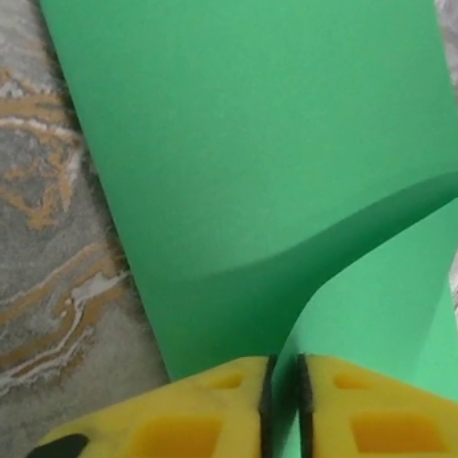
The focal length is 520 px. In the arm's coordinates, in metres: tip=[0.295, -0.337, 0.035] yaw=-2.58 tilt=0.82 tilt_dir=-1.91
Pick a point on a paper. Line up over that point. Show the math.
Paper: pixel (247, 68)
Going straight down, the gripper lands at: (230, 360)
Gap right in the picture ≈ 0.002 m
Gap up in the picture ≈ 0.060 m
Picture right, in the arm's axes = (cos(yaw), sin(yaw)) = (cos(-2.58), sin(-2.58)) = (-0.846, -0.533)
Picture up, in the arm's axes = (-sin(yaw), cos(yaw)) = (0.533, -0.846)
Move = gap right × picture right + gap up × picture up = 0.002 × (-0.846, -0.533) + 0.060 × (0.533, -0.846) = (0.030, -0.052) m
New position = tip + move = (0.295, -0.337) + (0.030, -0.052) = (0.325, -0.389) m
Length of the move = √(0.030² + (-0.052)²) = 0.060 m
Lined up before the move (within 0.02 m)? 0.060 ≥ 0.02, so no
